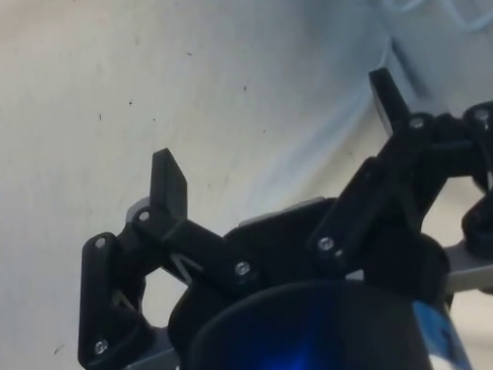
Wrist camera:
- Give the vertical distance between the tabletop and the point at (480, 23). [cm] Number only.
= 18.2
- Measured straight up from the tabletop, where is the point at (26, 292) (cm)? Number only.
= 0.0
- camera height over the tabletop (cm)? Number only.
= 49.7
